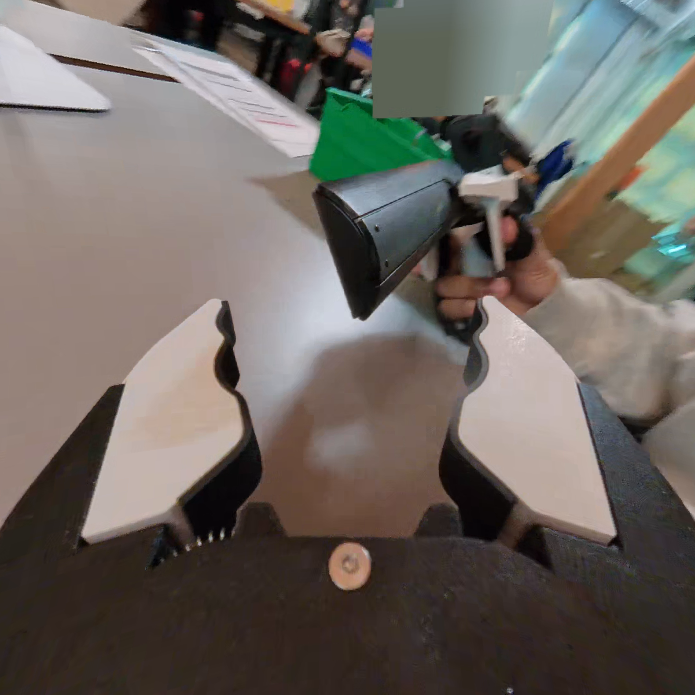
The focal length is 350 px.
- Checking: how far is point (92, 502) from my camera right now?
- 0.065 m.
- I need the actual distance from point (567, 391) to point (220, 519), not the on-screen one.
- 0.082 m.
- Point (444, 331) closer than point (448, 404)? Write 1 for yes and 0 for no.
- 0
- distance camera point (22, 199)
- 0.222 m.
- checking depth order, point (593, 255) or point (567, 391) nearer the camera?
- Point (567, 391).
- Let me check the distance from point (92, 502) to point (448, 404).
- 0.254 m.
